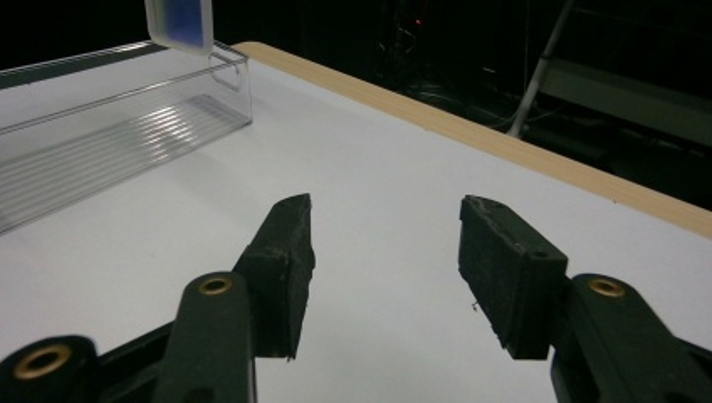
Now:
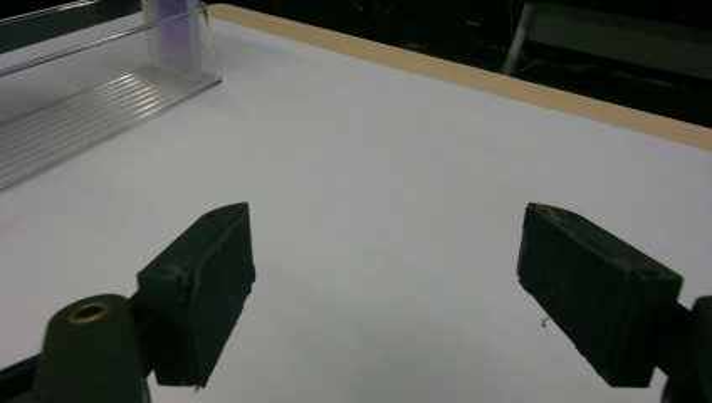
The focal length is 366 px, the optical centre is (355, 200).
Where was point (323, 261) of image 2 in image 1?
[333, 309]
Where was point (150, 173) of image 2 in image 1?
[181, 207]
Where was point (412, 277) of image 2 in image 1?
[413, 333]
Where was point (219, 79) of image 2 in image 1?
[250, 120]
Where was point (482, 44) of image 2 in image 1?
[496, 91]
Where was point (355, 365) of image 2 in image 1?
out of view
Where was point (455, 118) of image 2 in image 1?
[465, 179]
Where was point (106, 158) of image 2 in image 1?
[143, 188]
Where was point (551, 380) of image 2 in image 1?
out of view
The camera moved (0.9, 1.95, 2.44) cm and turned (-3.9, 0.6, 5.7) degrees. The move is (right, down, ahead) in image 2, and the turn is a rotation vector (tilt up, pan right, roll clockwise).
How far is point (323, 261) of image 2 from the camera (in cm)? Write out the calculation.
Same point in image 1: (333, 309)
Lens distortion: small
With the camera's turn undone = (333, 309) rotated by (3.9, -0.6, -5.7) degrees = (339, 284)
Shift in y = 284 - 261 = 23 px
Pixels from centre = 284 - 200 = 84 px
Depth = (focal length × move down - pixels from centre × move ahead) / shift = (366 × 1.95 - 84 × 2.44) / 23 = (713.7 - 204.96) / 23 = 508.74 / 23 = 22.1 cm
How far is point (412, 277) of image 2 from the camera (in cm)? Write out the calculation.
Same point in image 1: (413, 333)
Lens distortion: small
With the camera's turn undone = (413, 333) rotated by (3.9, -0.6, -5.7) degrees = (419, 299)
Shift in y = 299 - 277 = 22 px
Pixels from centre = 299 - 200 = 99 px
Depth = (focal length × move down - pixels from centre × move ahead) / shift = (366 × 1.95 - 99 × 2.44) / 22 = (713.7 - 241.56) / 22 = 472.14 / 22 = 21.5 cm
